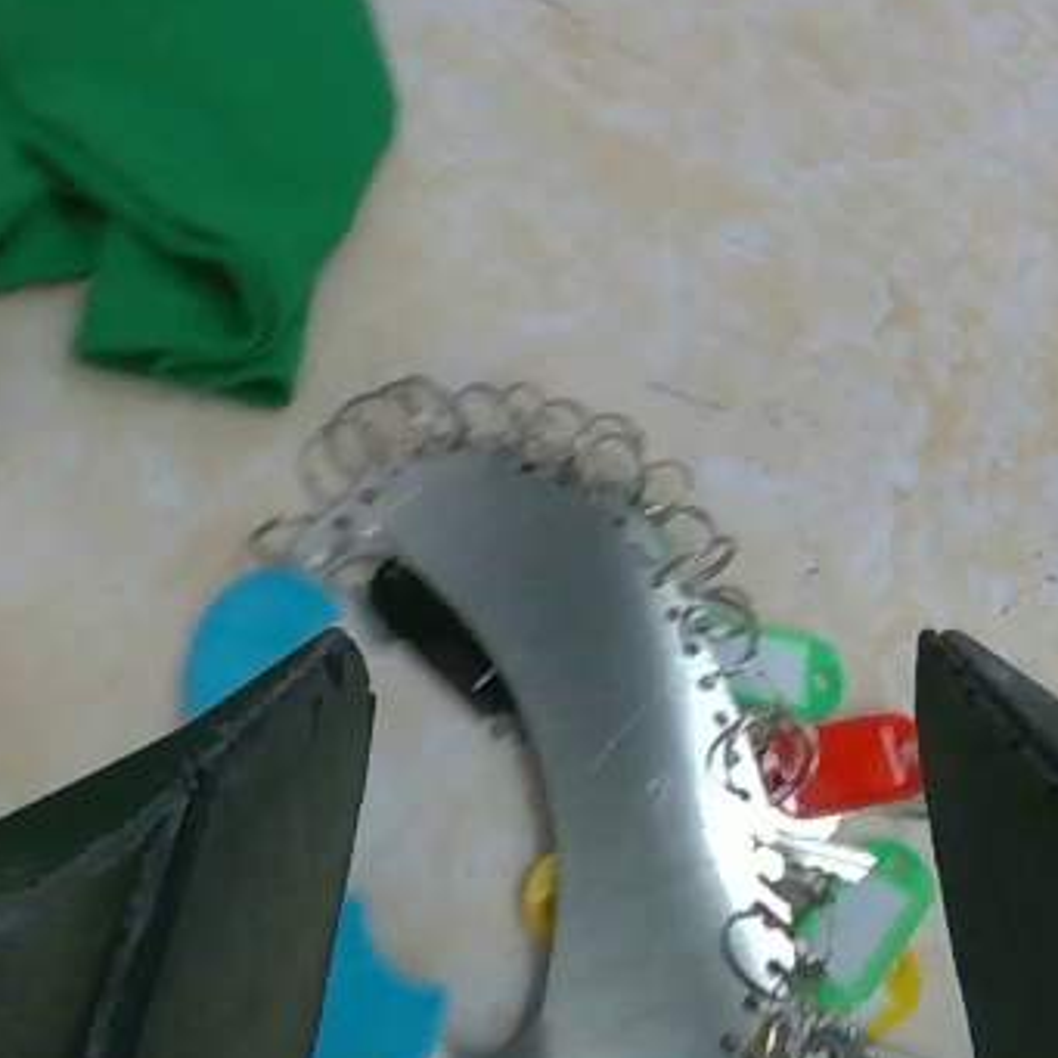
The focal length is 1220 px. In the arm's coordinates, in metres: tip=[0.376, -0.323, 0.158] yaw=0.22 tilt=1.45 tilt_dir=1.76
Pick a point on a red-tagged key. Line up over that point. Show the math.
Red-tagged key: at (864, 767)
Spot straight below the gripper: (491, 932)
Error right in the picture: about 0.090 m
Error up in the picture: about 0.045 m
Picture right, in the arm's axes = (cos(yaw), sin(yaw)) = (cos(0.22), sin(0.22)) = (0.976, 0.218)
Picture up, in the arm's axes = (-sin(yaw), cos(yaw)) = (-0.218, 0.976)
Move = error right * picture right + error up * picture up = 0.090 * (0.976, 0.218) + 0.045 * (-0.218, 0.976) = (0.078, 0.064) m
Goal = tip + move = (0.376, -0.323) + (0.078, 0.064) = (0.454, -0.259) m
Distance to move = sqrt(0.078^2 + 0.064^2) = 0.101 m
Lined up already (within 0.02 m)? 0.101 >= 0.02, so no
